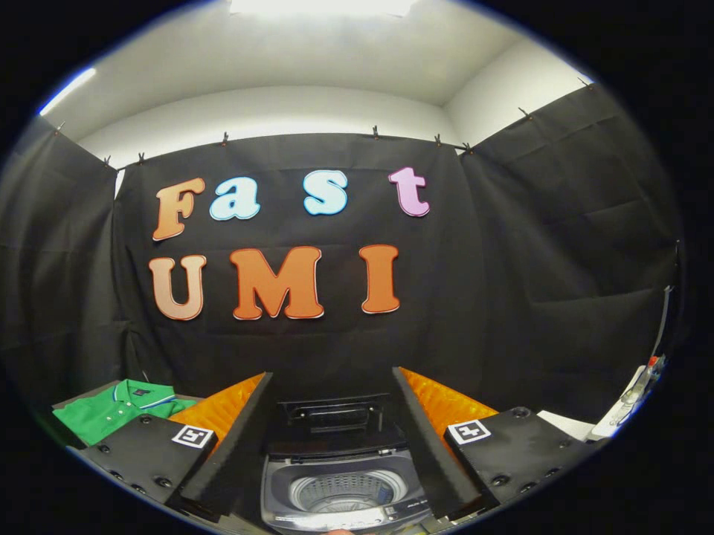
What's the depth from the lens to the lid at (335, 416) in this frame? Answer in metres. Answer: It's 0.47 metres away.
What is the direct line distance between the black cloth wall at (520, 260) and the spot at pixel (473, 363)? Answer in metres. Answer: It's about 0.60 metres.
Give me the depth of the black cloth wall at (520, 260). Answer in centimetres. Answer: About 96 centimetres from the camera.
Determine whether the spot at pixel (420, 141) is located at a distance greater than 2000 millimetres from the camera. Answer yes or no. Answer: no
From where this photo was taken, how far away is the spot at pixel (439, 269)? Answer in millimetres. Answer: 1046 millimetres from the camera.
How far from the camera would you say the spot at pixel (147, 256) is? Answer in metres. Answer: 0.86 metres from the camera.
